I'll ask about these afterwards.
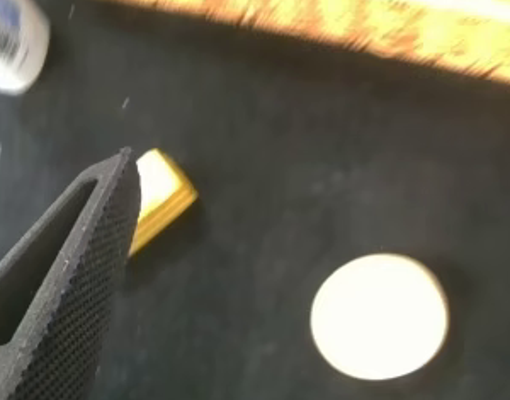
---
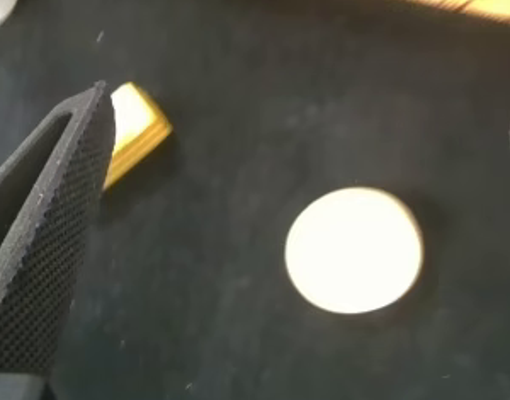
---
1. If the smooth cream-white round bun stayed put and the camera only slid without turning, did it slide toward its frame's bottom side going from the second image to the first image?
no
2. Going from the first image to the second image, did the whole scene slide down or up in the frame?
up
